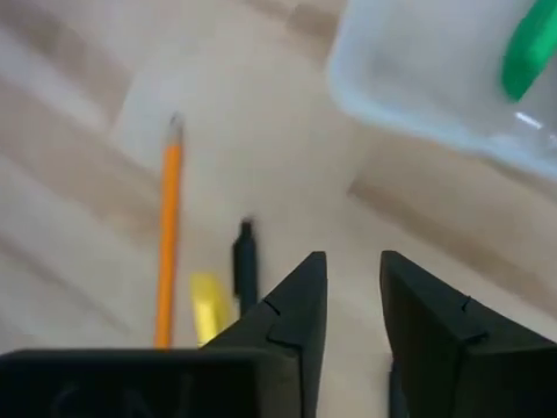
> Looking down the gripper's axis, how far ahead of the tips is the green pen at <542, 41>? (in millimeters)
52
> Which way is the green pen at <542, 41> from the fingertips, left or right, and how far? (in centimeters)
6.9 to the right
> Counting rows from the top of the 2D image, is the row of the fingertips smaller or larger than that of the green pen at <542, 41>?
larger
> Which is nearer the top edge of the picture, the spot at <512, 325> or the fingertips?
the fingertips
